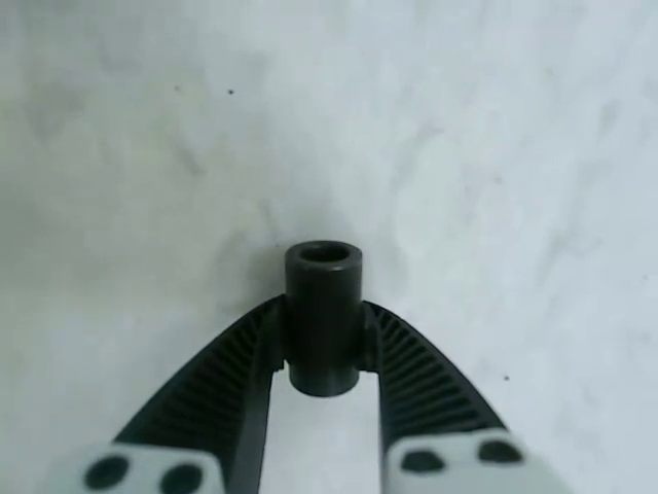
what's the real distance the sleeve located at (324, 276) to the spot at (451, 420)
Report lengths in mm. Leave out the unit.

45

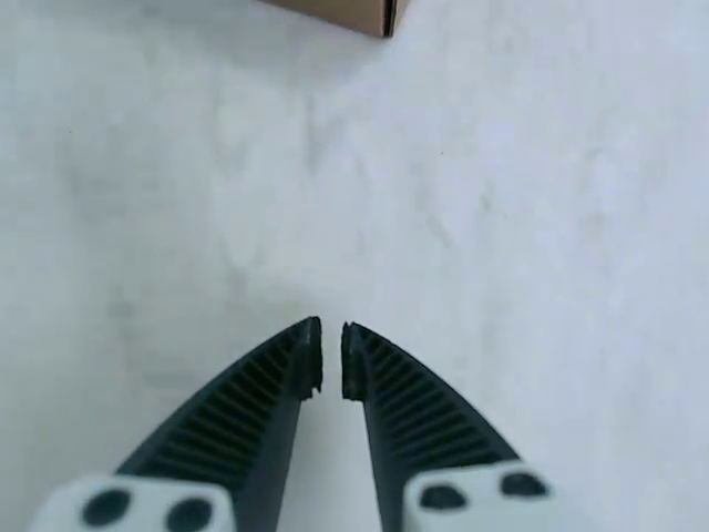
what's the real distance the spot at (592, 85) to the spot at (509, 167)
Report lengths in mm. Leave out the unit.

49

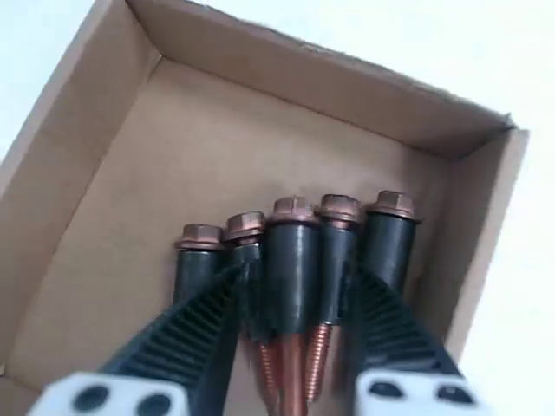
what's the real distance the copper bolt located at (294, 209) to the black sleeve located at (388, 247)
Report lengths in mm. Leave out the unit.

39

